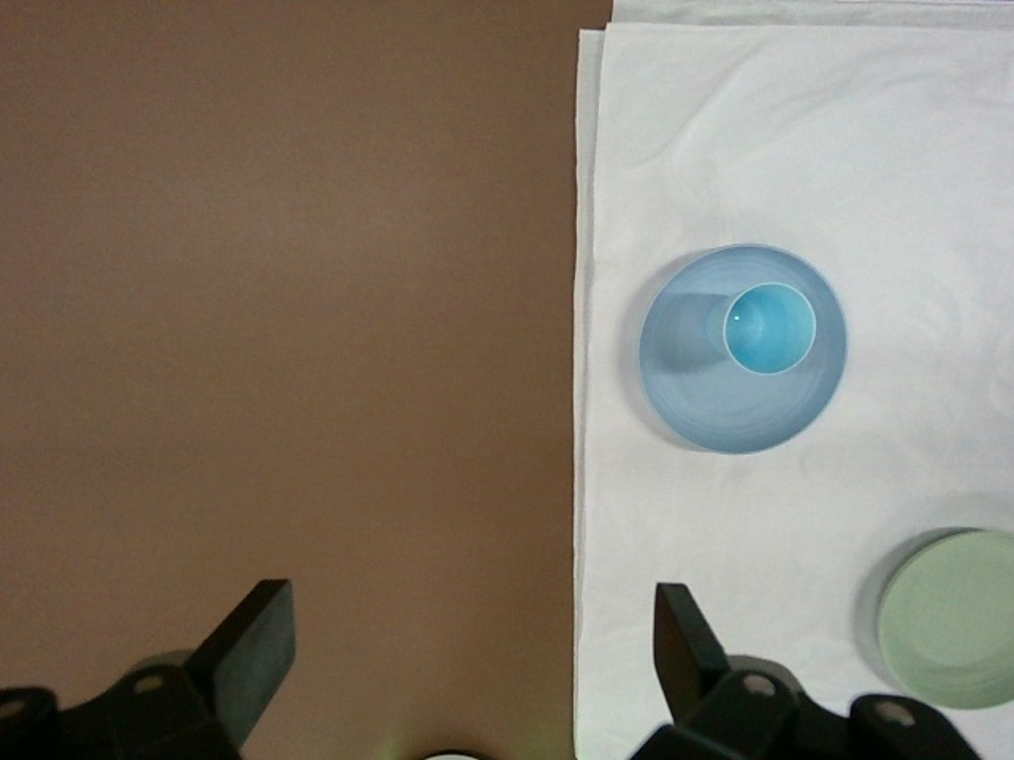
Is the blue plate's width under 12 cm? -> No.
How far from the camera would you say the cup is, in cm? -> ~55.9 cm.
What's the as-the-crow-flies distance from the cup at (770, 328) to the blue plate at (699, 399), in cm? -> ~9.3 cm.
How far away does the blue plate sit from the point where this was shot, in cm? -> ~59.8 cm.
